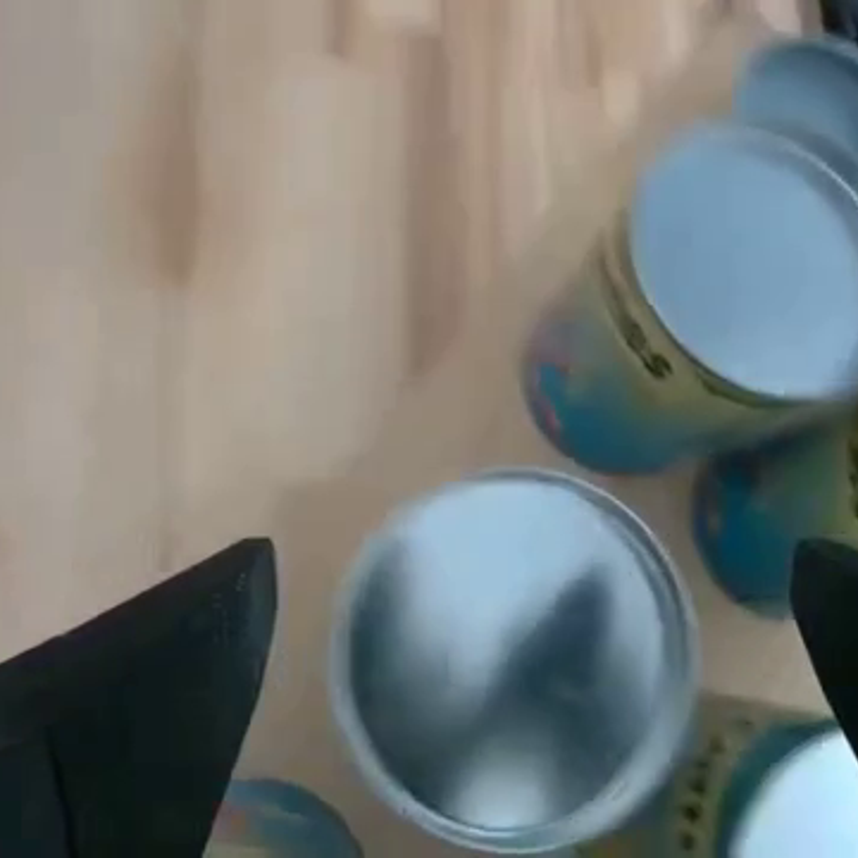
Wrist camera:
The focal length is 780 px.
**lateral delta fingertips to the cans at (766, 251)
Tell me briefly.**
53 mm to the right or so.

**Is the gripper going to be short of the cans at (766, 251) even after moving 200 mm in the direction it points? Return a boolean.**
false

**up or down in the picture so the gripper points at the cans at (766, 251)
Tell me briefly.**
Up, in its own frame.

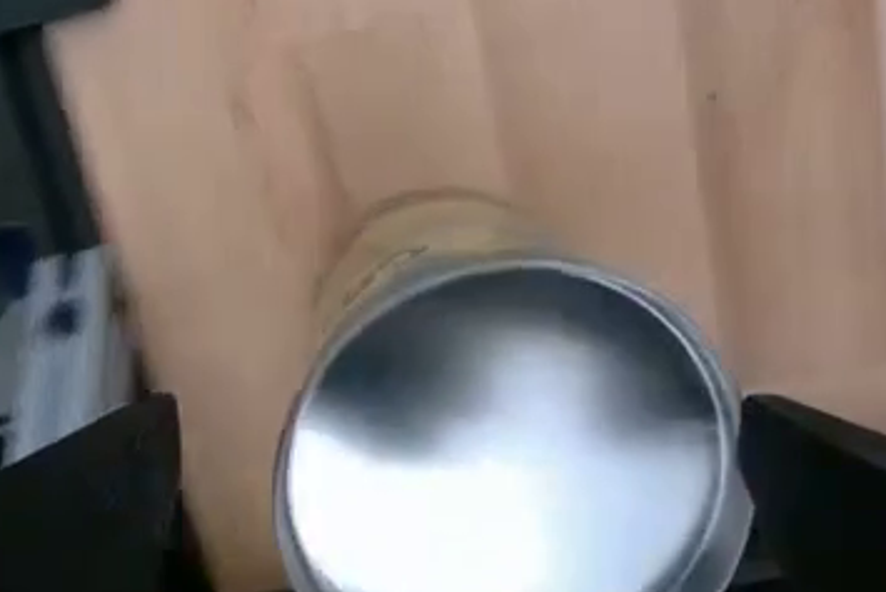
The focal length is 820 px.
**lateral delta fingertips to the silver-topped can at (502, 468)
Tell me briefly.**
4 mm to the right or so.

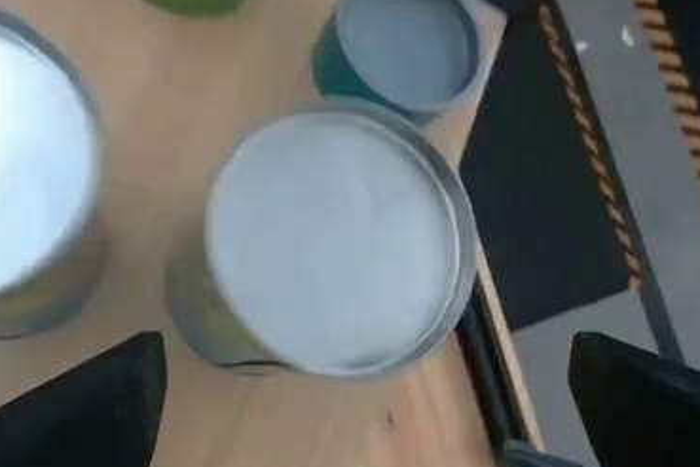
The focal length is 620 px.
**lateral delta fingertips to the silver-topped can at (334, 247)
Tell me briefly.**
8 mm to the left or so.

